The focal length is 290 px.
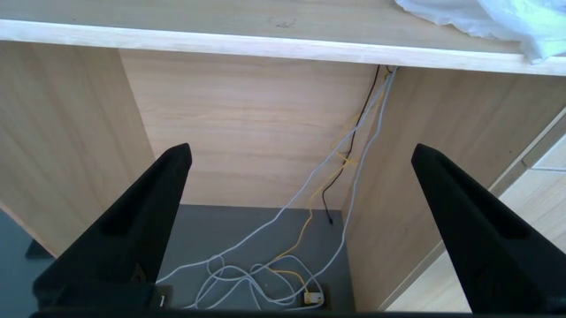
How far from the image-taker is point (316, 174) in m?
1.07

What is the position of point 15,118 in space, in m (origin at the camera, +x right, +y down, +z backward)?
(-0.417, -0.070, -0.440)

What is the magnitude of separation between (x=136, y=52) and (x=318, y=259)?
2.933ft

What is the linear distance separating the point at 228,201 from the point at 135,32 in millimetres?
1003

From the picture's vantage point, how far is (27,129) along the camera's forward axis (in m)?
0.46

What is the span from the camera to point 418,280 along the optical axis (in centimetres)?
63.7

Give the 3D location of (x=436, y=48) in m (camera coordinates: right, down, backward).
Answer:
(0.128, -0.098, -0.246)

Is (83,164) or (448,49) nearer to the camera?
(448,49)

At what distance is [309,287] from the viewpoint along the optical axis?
1.03 meters

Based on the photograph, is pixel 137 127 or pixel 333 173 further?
pixel 333 173

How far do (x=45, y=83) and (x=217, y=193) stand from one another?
716mm

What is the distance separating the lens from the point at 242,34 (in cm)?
23.3

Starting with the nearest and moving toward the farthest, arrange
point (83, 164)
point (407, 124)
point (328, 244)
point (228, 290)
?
point (83, 164) < point (407, 124) < point (228, 290) < point (328, 244)

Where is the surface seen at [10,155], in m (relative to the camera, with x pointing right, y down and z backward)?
(-0.422, -0.012, -0.437)

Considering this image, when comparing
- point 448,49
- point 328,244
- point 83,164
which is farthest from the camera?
point 328,244

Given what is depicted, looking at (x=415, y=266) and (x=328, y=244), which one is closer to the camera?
(x=415, y=266)

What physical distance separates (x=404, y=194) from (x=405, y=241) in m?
0.11

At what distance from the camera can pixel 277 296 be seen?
3.294ft

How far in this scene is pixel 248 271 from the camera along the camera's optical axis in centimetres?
104.9

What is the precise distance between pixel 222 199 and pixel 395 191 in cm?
69.0

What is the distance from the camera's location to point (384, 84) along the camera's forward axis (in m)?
0.79

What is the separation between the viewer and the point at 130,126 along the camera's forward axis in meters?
0.80

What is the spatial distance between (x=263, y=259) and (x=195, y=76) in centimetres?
68.1
